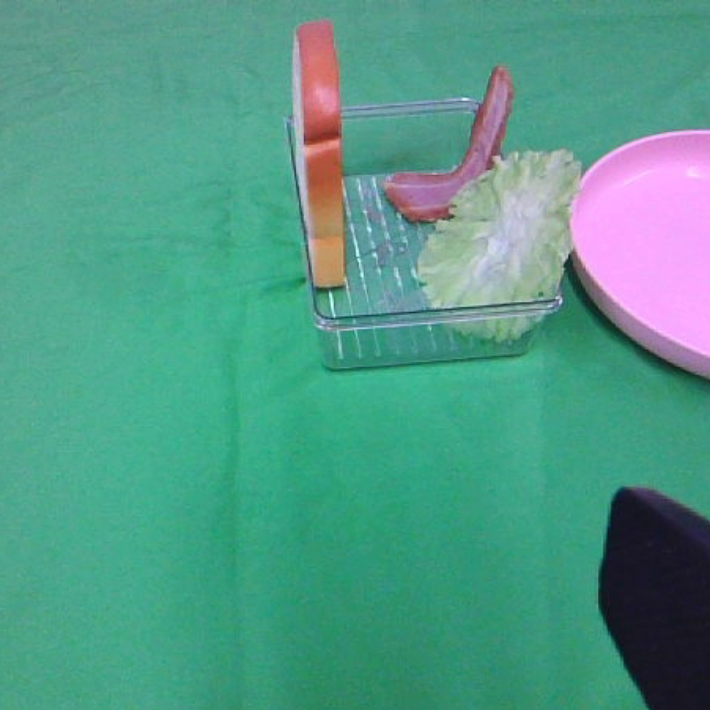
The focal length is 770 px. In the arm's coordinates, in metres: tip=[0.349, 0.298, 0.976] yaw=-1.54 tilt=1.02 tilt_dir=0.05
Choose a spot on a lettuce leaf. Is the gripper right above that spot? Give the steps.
Lettuce leaf: at (501, 251)
Going straight down, the gripper lands: below the picture
Error right in the picture ≈ 0.124 m
Error up in the picture ≈ 0.276 m
Picture right, in the arm's axes = (cos(yaw), sin(yaw)) = (cos(-1.54), sin(-1.54)) = (0.031, -1.000)
Picture up, in the arm's axes = (-sin(yaw), cos(yaw)) = (1.000, 0.031)
Move = error right × picture right + error up × picture up = 0.124 × (0.031, -1.000) + 0.276 × (1.000, 0.031) = (0.280, -0.115) m
New position = tip + move = (0.349, 0.298) + (0.280, -0.115) = (0.629, 0.183) m
Length of the move = √(0.280² + (-0.115)²) = 0.303 m
Lined up (within 0.02 m)? 0.303 ≥ 0.02, so no
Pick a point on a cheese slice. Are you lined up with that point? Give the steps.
Cheese slice: at (315, 55)
Going straight down, the gripper lands: below the picture
Error right in the picture ≈ 0.011 m
Error up in the picture ≈ 0.308 m
Picture right, in the arm's axes = (cos(yaw), sin(yaw)) = (cos(-1.54), sin(-1.54)) = (0.031, -1.000)
Picture up, in the arm's axes = (-sin(yaw), cos(yaw)) = (1.000, 0.031)
Move = error right × picture right + error up × picture up = 0.011 × (0.031, -1.000) + 0.308 × (1.000, 0.031) = (0.308, -0.001) m
New position = tip + move = (0.349, 0.298) + (0.308, -0.001) = (0.657, 0.297) m
Length of the move = √(0.308² + (-0.001)²) = 0.308 m
Lined up (within 0.02 m)? 0.308 ≥ 0.02, so no
